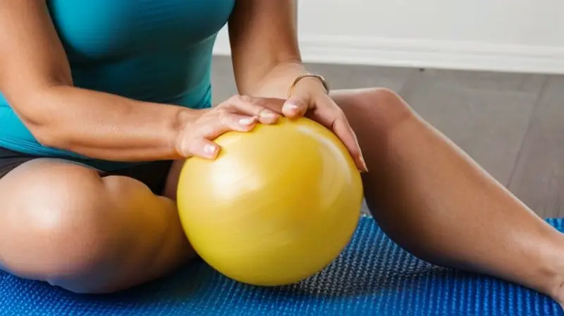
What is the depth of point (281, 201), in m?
1.70
